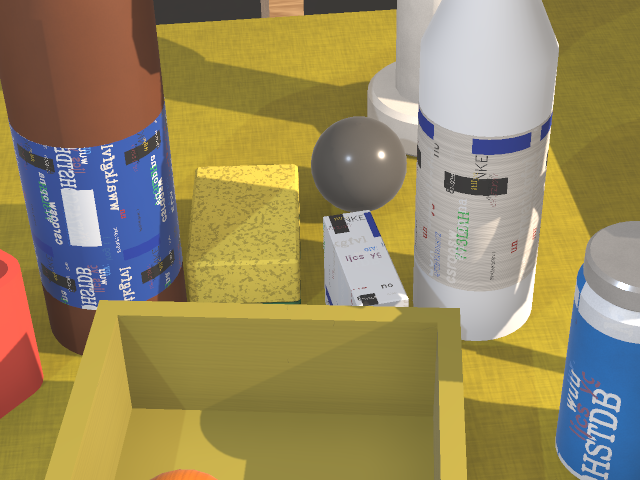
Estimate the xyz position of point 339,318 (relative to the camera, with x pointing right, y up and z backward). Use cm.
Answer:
(1.1, -4.3, -68.6)

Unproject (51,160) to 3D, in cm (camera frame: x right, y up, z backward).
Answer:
(-14.6, 4.3, -68.7)

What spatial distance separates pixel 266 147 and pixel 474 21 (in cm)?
32.3

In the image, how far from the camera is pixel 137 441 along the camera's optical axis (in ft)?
2.346

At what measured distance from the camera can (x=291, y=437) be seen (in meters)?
0.715

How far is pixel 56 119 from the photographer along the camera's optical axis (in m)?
0.669

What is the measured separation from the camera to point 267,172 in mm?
859

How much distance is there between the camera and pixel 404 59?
924mm

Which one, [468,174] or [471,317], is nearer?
[468,174]

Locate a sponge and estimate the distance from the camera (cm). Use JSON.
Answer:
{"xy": [245, 235], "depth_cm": 80.3}

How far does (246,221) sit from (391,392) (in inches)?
6.52

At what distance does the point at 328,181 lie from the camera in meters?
0.855

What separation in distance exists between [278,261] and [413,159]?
0.198 meters

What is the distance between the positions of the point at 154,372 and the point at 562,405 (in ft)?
0.749

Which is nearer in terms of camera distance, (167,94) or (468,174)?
(468,174)

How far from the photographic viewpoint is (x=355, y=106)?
1001 millimetres

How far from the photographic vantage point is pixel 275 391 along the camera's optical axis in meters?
0.721

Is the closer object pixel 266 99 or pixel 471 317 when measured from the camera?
pixel 471 317
